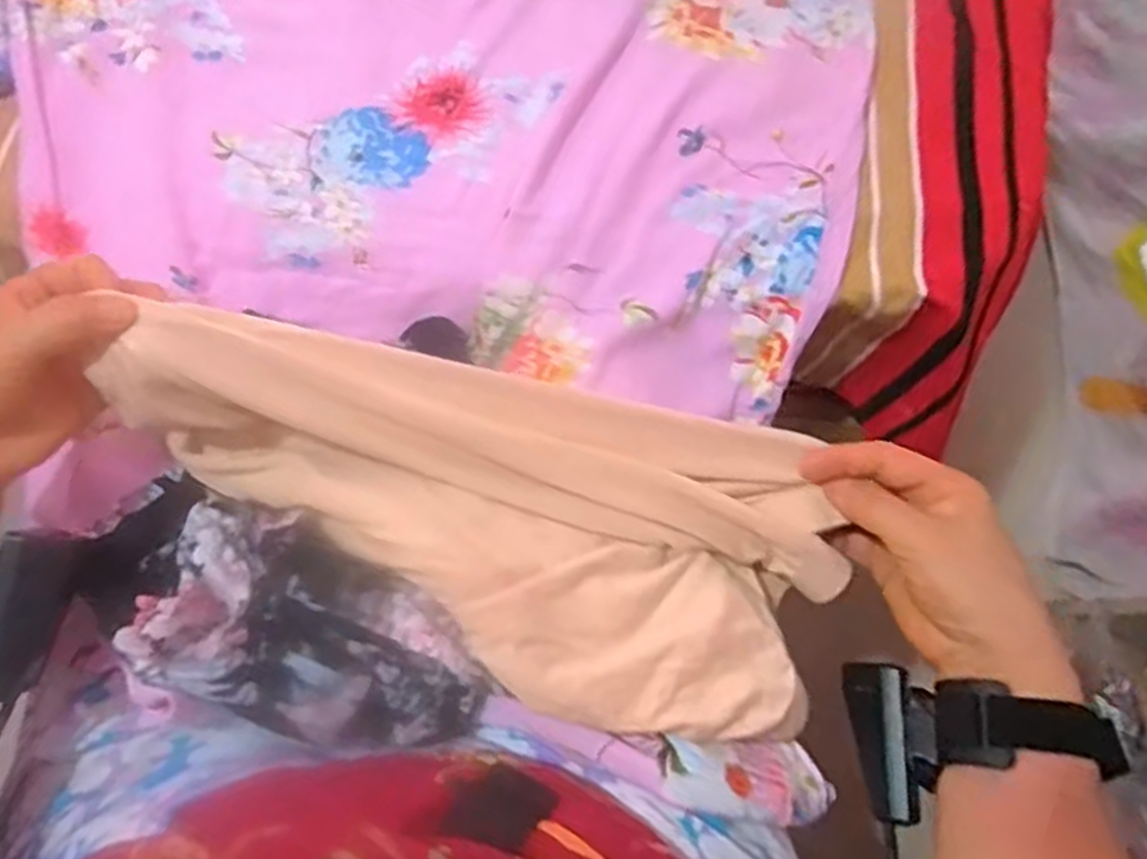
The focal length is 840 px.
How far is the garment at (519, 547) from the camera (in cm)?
41.6
